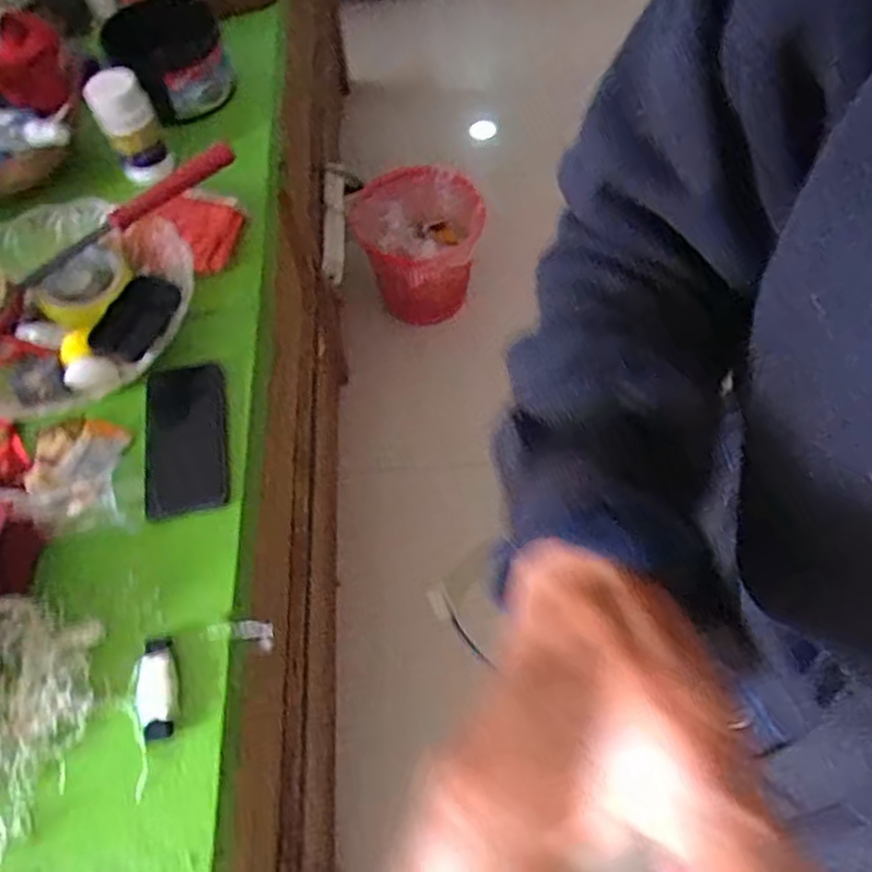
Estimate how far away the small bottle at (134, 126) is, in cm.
86.0
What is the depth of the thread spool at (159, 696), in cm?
57.2
